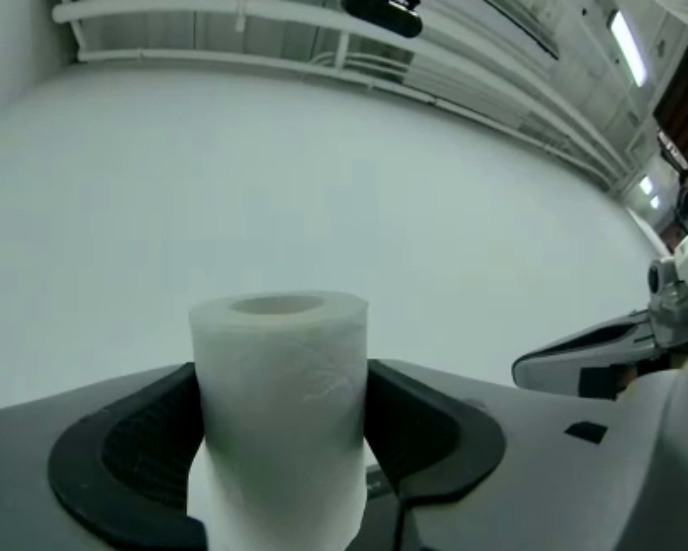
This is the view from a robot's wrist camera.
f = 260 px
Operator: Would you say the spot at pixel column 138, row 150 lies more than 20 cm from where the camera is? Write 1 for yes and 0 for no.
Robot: 1
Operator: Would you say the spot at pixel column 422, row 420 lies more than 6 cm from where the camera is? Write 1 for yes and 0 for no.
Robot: 1
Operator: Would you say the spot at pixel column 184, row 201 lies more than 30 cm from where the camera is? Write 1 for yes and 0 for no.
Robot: 1
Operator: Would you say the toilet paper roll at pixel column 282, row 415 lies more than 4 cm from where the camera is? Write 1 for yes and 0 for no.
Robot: 1
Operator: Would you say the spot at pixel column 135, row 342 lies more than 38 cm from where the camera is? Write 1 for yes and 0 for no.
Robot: 0
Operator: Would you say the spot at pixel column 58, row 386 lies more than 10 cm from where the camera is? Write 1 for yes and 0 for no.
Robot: 1
